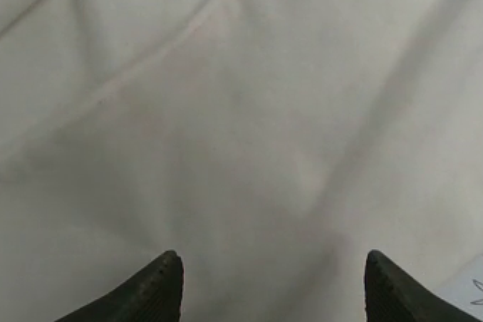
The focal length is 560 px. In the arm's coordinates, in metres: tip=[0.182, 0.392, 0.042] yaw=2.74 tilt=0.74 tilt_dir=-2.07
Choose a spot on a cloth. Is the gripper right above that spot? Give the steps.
Cloth: at (331, 53)
Going straight down, the gripper lands at: (266, 244)
Offset right in the image: about 0.019 m
Offset up in the image: about 0.057 m
Image right, in the arm's axes = (cos(yaw), sin(yaw)) = (cos(2.74), sin(2.74)) = (-0.920, 0.391)
Image up, in the arm's axes = (-sin(yaw), cos(yaw)) = (-0.391, -0.920)
Move = offset right * image right + offset up * image up = 0.019 * (-0.920, 0.391) + 0.057 * (-0.391, -0.920) = (-0.040, -0.045) m
Target = tip + move = (0.182, 0.392) + (-0.040, -0.045) = (0.142, 0.347) m
Distance to move = sqrt((-0.040)^2 + (-0.045)^2) = 0.060 m
Lined up (within 0.02 m)? 0.060 >= 0.02, so no
